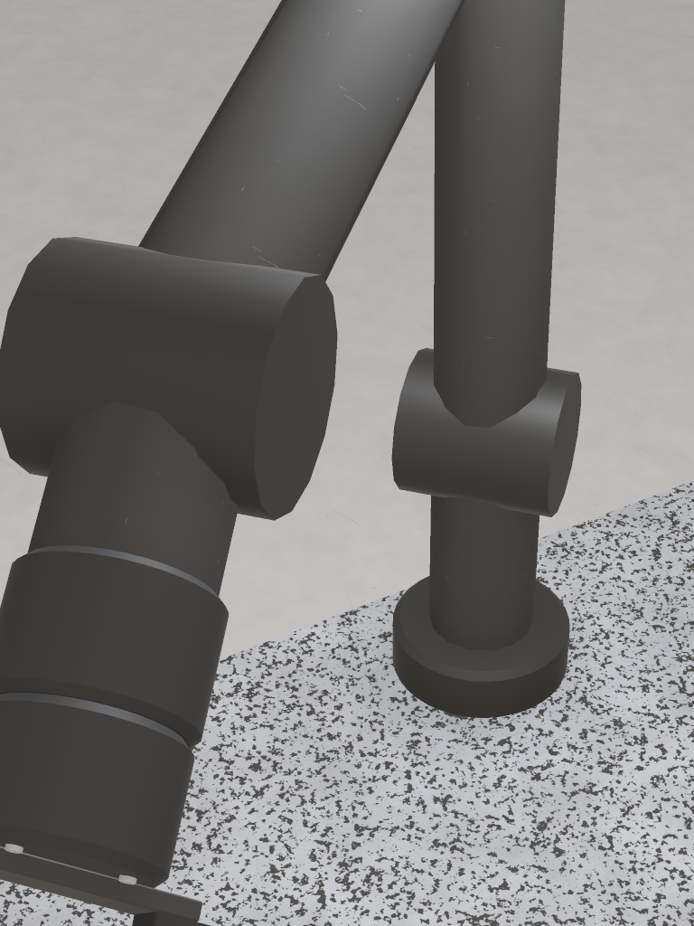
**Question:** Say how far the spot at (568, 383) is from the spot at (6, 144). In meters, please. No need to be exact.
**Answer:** Straight line: 2.7 m.

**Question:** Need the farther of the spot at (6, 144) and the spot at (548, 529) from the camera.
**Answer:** The spot at (6, 144), I'd say.

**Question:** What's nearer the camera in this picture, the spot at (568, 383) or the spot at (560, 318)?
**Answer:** The spot at (568, 383) is closer.

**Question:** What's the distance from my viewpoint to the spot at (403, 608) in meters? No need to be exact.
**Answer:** It's about 1.1 m away.

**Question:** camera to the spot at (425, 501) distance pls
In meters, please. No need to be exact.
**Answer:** Around 2.6 m.

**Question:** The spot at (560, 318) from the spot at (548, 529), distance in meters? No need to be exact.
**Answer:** The distance is about 0.5 m.

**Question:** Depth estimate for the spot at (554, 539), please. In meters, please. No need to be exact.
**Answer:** The camera is 1.2 m from the spot at (554, 539).

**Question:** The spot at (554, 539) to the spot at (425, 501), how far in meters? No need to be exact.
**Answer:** 1.4 m or so.

